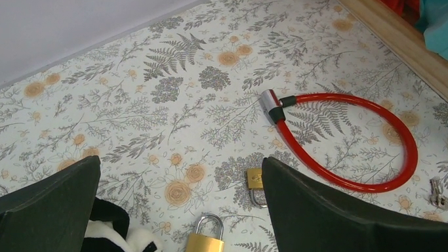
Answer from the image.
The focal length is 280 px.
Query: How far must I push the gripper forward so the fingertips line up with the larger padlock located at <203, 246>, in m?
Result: 0.033 m.
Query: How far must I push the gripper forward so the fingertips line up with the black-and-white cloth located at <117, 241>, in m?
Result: 0.029 m.
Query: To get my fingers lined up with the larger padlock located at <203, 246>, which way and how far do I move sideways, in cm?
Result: 2.6 cm to the right.
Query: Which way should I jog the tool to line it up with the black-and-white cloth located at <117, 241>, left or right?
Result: Left.
